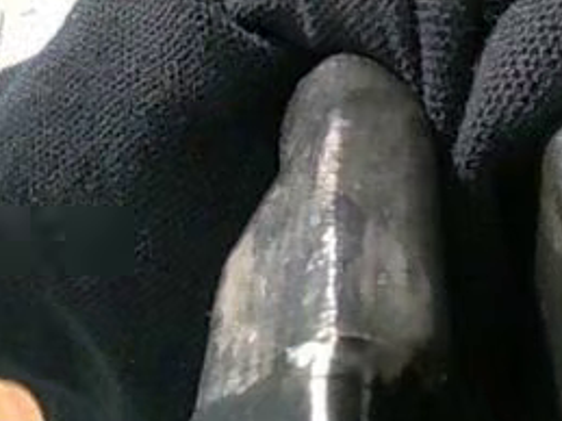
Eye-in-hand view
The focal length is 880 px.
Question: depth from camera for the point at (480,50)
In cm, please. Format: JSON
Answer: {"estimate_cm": 7.7}

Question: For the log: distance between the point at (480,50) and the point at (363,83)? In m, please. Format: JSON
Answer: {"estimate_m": 0.011}

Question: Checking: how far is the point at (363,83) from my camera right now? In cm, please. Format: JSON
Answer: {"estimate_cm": 8.1}

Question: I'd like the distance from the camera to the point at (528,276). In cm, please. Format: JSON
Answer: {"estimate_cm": 7.7}

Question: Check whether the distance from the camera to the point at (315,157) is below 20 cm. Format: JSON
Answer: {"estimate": true}

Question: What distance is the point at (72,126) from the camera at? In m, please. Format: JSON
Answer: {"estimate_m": 0.098}

